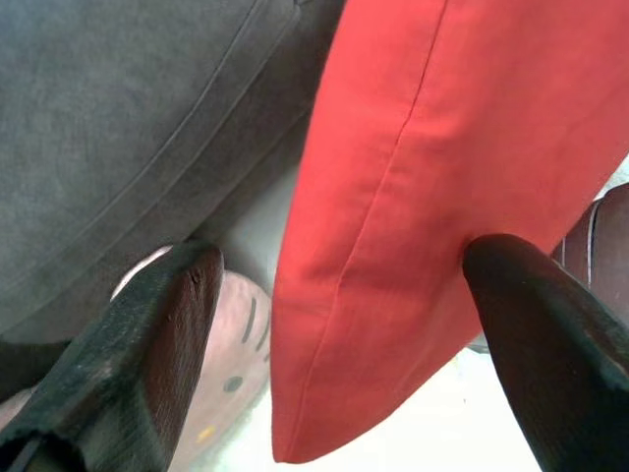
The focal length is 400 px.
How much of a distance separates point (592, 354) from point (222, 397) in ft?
1.970

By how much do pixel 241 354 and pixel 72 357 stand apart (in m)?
0.551

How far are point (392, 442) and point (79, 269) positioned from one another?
0.527m

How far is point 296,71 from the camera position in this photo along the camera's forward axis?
1.545 ft

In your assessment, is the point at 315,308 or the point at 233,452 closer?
the point at 315,308

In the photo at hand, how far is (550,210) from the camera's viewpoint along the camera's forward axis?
11.6cm

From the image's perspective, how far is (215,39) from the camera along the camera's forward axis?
0.405 m

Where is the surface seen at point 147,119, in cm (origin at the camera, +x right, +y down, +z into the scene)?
(-17.3, -12.0, 40.6)

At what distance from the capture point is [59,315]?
1.467ft

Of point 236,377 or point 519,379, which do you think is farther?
point 236,377

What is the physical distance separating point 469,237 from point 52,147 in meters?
0.440

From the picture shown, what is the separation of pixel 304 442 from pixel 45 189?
410mm

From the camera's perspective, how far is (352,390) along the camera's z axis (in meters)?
0.113

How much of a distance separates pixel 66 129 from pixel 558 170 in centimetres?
44.3

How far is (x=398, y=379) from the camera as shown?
0.117 metres

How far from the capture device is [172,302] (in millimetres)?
69

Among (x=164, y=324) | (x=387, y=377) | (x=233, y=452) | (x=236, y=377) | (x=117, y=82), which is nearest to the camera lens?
(x=164, y=324)

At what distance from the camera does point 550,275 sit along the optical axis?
7.5 cm

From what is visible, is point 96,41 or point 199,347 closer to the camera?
point 199,347

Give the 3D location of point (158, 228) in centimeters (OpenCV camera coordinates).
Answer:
(-18.7, -0.9, 47.0)

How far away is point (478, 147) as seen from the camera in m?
0.086

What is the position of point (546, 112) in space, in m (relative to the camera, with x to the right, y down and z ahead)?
(0.055, -0.030, 0.094)

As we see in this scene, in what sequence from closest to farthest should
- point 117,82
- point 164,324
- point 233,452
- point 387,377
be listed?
point 164,324
point 387,377
point 117,82
point 233,452
